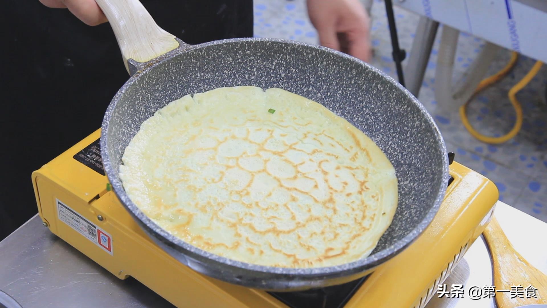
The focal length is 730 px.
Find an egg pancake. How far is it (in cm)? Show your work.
Pixel: (262, 178)
Endpoints: (126, 150), (395, 207)
Size in the image = sqrt((395 - 126)^2 + (207 - 150)^2) = 275 px
Physical size: about 24.2 cm
Distance = focal length * physical size / size in the image = 730 * 24.2 / 275 = 64.2 cm
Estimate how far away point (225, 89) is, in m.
0.701
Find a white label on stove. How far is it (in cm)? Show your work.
Pixel: (84, 227)
Endpoints: (55, 199), (111, 247)
Size in the image = sqrt((111 - 55)^2 + (247 - 199)^2) = 74 px
Physical size: about 6.6 cm
Distance = focal length * physical size / size in the image = 730 * 6.6 / 74 = 65.1 cm
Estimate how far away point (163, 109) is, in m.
0.673
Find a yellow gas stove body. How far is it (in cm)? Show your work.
Pixel: (180, 284)
Endpoints: (42, 218), (462, 255)
Size in the image = sqrt((462 - 42)^2 + (255 - 218)^2) = 422 px
Physical size: about 36.3 cm
Distance = focal length * physical size / size in the image = 730 * 36.3 / 422 = 62.8 cm
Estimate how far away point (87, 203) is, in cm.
62.3
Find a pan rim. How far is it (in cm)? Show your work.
Pixel: (256, 268)
Endpoints: (102, 155), (436, 208)
Size in the image = sqrt((436 - 102)^2 + (208 - 155)^2) = 338 px
Physical size: about 23.8 cm
Distance = focal length * physical size / size in the image = 730 * 23.8 / 338 = 51.4 cm
